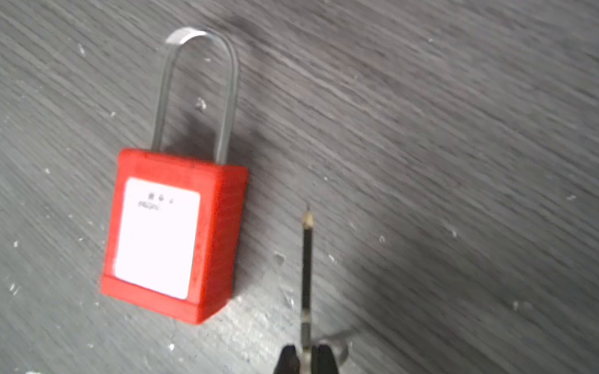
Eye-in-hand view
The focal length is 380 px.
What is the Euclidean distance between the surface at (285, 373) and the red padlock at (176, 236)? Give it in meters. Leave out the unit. 0.054
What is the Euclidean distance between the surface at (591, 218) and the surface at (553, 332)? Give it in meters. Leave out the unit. 0.031
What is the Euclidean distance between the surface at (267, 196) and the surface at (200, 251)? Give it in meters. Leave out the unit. 0.027
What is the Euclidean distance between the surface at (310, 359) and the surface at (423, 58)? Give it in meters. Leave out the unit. 0.085
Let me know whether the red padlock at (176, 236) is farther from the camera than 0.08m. Yes
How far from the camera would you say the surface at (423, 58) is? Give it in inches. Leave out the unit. 4.4
